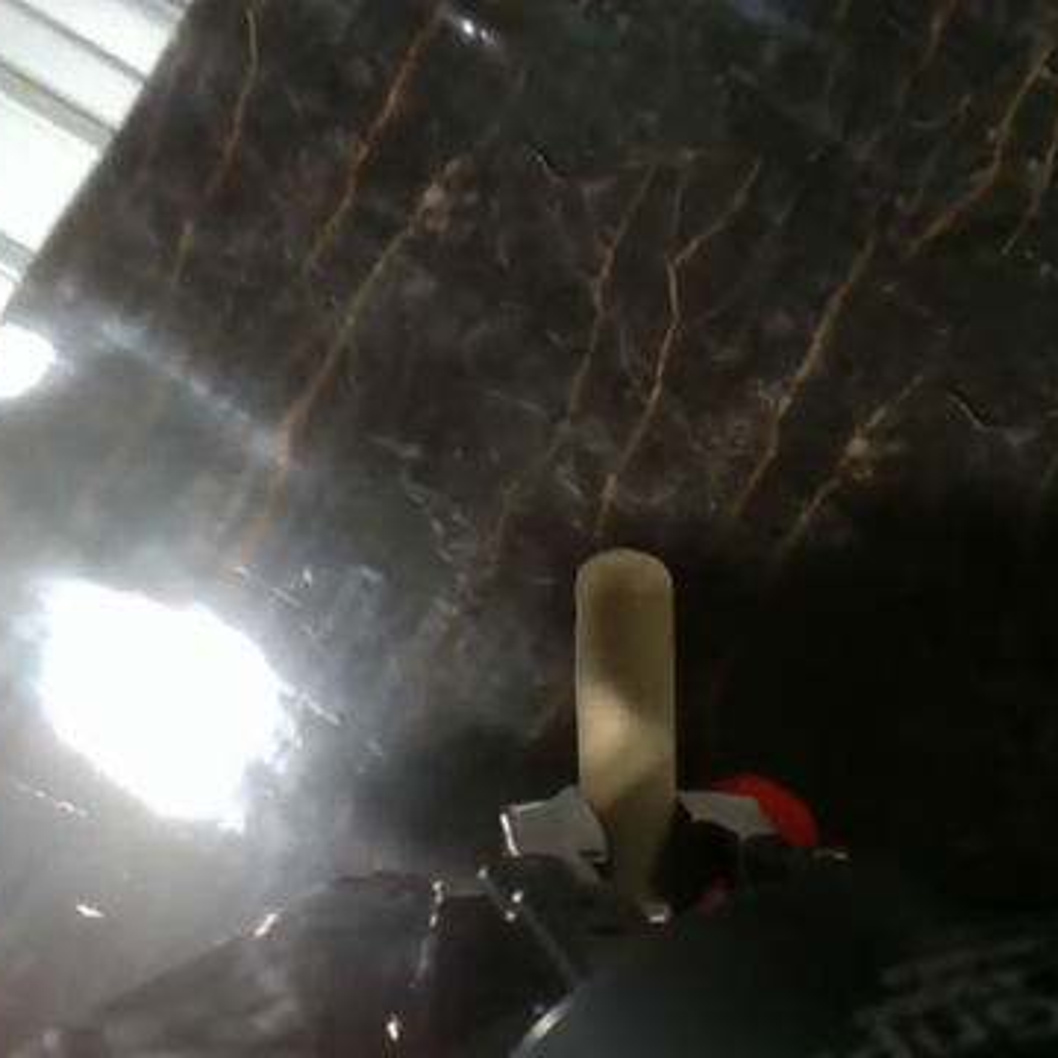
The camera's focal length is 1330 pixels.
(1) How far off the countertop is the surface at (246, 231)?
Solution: roughly 0.0 cm
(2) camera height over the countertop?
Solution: roughly 39.2 cm
